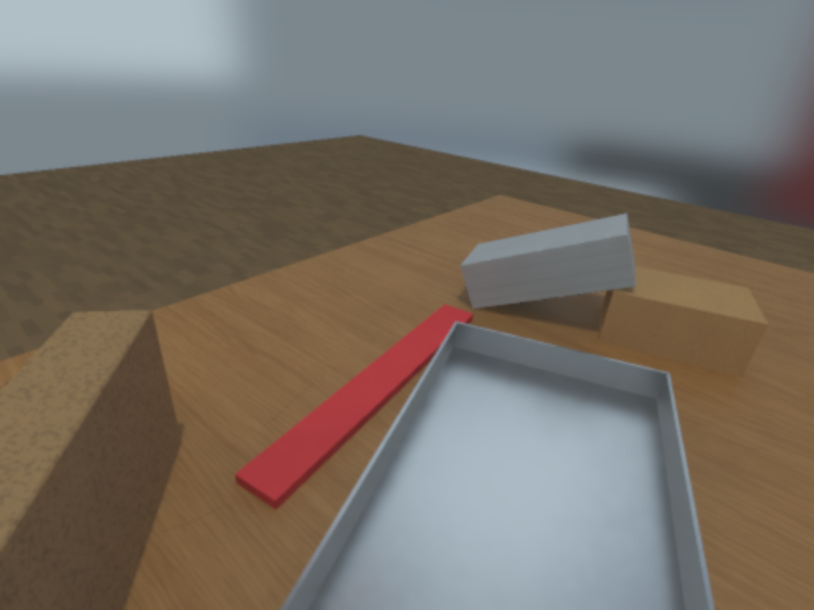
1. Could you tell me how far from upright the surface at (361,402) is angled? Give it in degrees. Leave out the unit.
90
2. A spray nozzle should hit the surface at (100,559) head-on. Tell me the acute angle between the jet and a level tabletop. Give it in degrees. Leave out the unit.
0
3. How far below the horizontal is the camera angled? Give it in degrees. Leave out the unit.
28
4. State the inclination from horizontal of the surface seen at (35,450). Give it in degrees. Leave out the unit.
0
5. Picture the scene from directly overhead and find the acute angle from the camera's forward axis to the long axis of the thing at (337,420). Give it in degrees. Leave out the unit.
30
